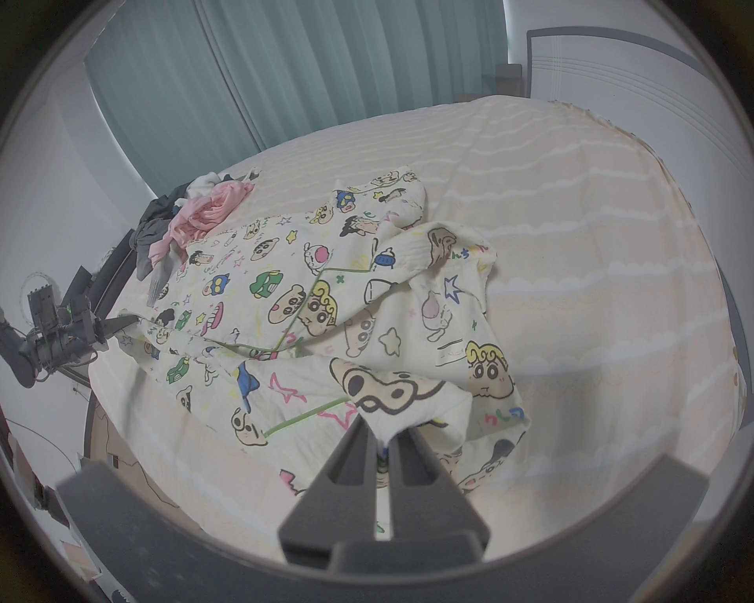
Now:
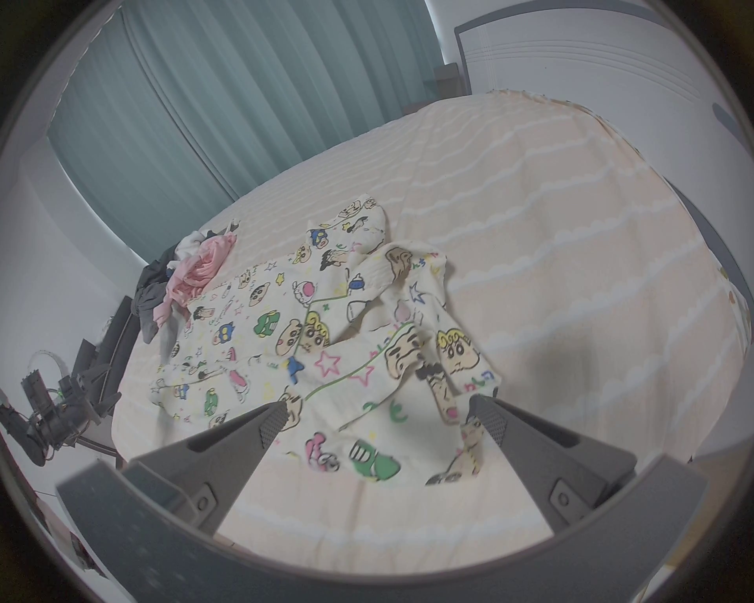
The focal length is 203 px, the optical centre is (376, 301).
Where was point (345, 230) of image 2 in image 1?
[377, 198]
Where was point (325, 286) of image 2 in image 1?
[343, 255]
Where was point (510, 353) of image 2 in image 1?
[542, 382]
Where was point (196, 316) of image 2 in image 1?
[192, 260]
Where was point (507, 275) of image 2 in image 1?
[553, 293]
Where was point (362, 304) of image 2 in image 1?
[386, 285]
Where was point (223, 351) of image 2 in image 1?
[212, 304]
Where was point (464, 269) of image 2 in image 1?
[508, 274]
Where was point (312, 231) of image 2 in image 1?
[339, 192]
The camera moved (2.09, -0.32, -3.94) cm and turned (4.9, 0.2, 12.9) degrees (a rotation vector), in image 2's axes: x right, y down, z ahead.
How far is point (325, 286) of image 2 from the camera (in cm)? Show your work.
Match in image 1: (343, 255)
Lens distortion: small
With the camera's turn undone = (343, 255) rotated by (-4.9, -0.2, -12.9) degrees = (335, 281)
Shift in x = 335 − 325 = 10 px
Pixels from centre = 335 − 376 = -41 px
Depth = (focal length × move right − pixels from centre × move ahead) ÷ shift = (203 × 2.09 − (-41) × (-3.94)) ÷ 10 = (424.27 − 161.54) ÷ 10 = 262.73 ÷ 10 = 26.3 cm
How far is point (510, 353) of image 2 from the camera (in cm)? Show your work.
Match in image 1: (542, 382)
Lens distortion: too large to triangulate
Depth by eye ≈ 16.1 cm
